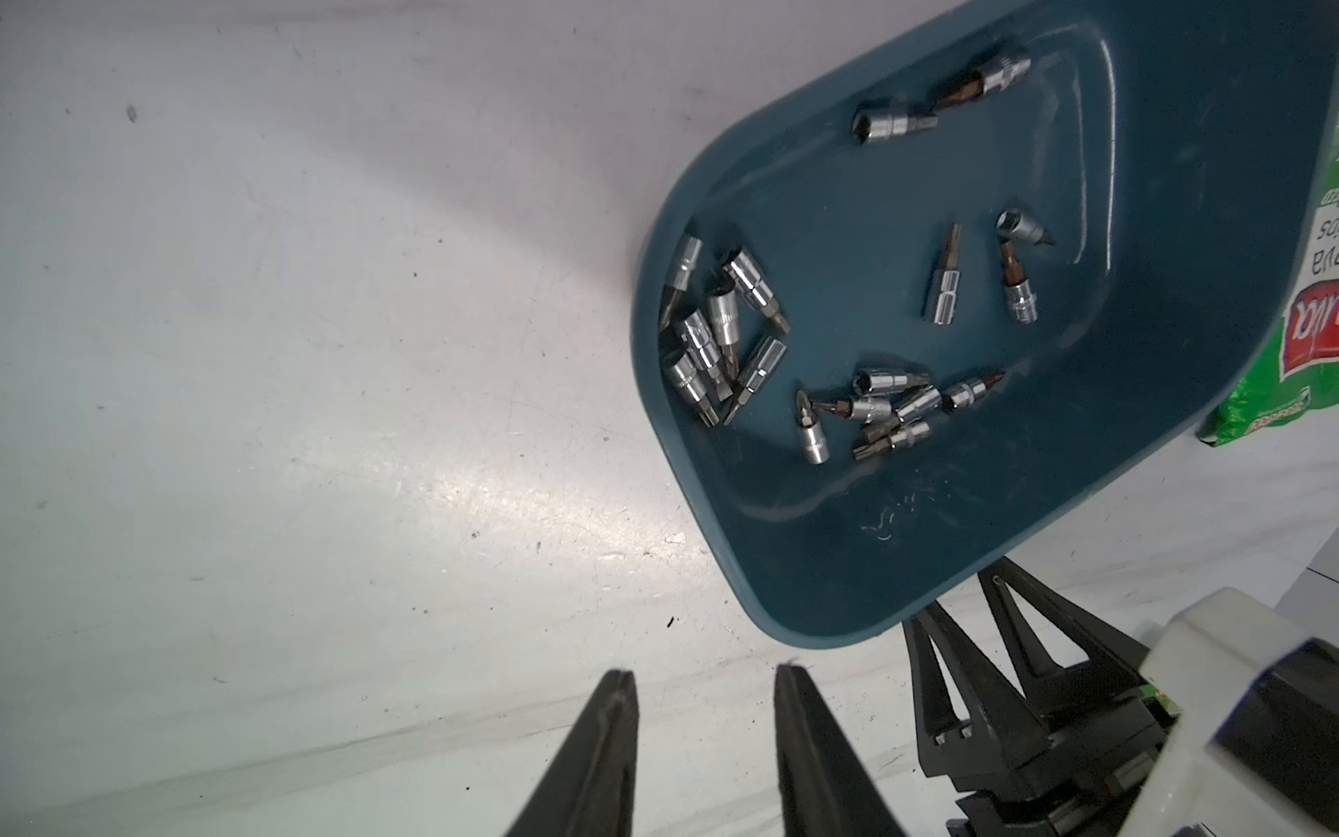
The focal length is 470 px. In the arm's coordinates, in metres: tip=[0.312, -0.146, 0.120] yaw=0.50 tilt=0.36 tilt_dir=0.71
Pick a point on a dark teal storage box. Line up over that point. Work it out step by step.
Dark teal storage box: pixel (1160, 132)
Spot straight below the gripper: (587, 451)
Error right in the image ≈ 0.235 m
Error up in the image ≈ 0.110 m
Image right, in the arm's axes = (cos(yaw), sin(yaw)) = (cos(0.50), sin(0.50)) = (0.878, 0.479)
Image up, in the arm's axes = (-sin(yaw), cos(yaw)) = (-0.479, 0.878)
Move = error right × image right + error up × image up = 0.235 × (0.878, 0.479) + 0.110 × (-0.479, 0.878) = (0.154, 0.209) m
Goal = tip + move = (0.312, -0.146) + (0.154, 0.209) = (0.466, 0.063) m
Distance to move = √(0.154² + 0.209²) = 0.260 m
Lined up before moving (within 0.02 m)? 0.260 ≥ 0.02, so no
